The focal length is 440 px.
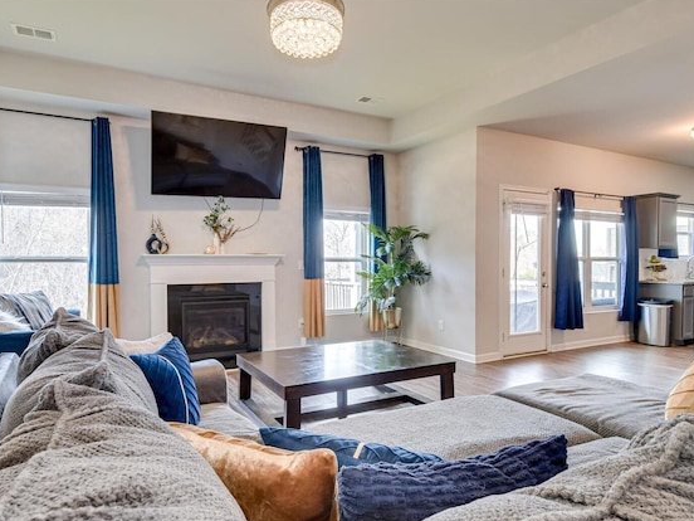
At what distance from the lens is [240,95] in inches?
192

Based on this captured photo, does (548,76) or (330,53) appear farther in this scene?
(548,76)

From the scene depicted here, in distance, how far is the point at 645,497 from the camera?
60 centimetres

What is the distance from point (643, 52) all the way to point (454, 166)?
231 centimetres

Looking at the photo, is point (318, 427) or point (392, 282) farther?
point (392, 282)

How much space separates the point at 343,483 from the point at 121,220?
14.8ft

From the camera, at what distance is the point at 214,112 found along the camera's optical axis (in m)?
4.75

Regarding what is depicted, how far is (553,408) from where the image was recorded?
84.8 inches

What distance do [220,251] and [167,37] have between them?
2.23 m

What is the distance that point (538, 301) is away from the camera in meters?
5.71

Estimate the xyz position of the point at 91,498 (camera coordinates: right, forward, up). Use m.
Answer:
(-0.27, 0.47, -0.26)

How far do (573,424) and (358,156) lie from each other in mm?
4680

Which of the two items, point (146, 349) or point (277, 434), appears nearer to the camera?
point (277, 434)

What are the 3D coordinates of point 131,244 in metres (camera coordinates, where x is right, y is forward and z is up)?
(-2.28, 4.63, 0.17)

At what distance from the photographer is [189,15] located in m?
3.29

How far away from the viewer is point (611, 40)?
133 inches

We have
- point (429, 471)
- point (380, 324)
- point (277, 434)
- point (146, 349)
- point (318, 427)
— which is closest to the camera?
point (429, 471)

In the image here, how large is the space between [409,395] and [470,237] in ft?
7.91

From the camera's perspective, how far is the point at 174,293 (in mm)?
4772

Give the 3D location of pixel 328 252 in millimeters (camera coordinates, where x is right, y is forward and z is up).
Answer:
(-248, 5941, 109)

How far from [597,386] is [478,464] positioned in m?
1.90

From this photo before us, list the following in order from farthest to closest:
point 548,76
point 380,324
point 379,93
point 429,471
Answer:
1. point 380,324
2. point 379,93
3. point 548,76
4. point 429,471

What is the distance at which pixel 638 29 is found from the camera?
3237mm
